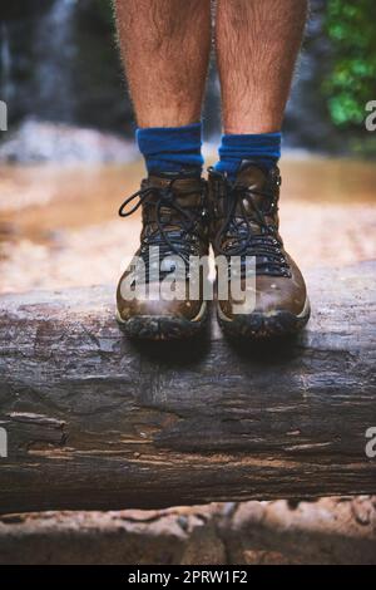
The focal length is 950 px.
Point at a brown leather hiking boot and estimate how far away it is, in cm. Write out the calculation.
Location: (258, 241)
Endpoints: (242, 162), (275, 335)
Apparent size = √((275 - 242)² + (335 - 162)²) = 176 px
True size ≈ 22.1 cm
Depth = focal length × true size / apparent size = 950 × 22.1 / 176 = 119.3 cm
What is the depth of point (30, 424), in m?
1.156
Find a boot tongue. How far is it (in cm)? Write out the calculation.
Location: (179, 187)
Endpoints: (149, 176), (201, 196)
Apparent size = √((201 - 149)² + (196 - 176)²) = 56 px
True size ≈ 7.1 cm
Depth = focal length × true size / apparent size = 950 × 7.1 / 56 = 120.4 cm
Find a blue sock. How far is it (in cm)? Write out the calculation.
Location: (171, 148)
Endpoints: (138, 144), (199, 151)
Apparent size = √((199 - 138)² + (151 - 144)²) = 61 px
True size ≈ 7.9 cm
Depth = focal length × true size / apparent size = 950 × 7.9 / 61 = 123.0 cm
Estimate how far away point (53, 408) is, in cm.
115.6
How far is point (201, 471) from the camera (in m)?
1.156
